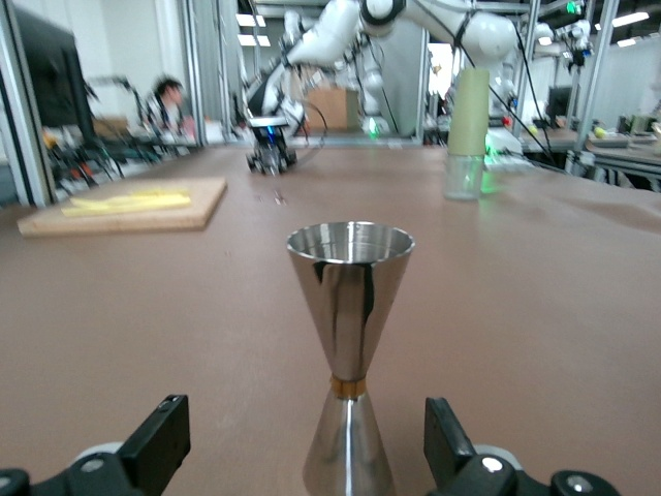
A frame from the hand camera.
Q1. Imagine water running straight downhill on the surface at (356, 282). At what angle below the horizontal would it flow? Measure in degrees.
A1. approximately 78°

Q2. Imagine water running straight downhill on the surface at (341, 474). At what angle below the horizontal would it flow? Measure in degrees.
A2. approximately 53°

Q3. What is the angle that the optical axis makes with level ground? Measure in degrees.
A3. approximately 19°

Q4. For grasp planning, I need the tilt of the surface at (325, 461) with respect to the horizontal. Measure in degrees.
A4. approximately 61°

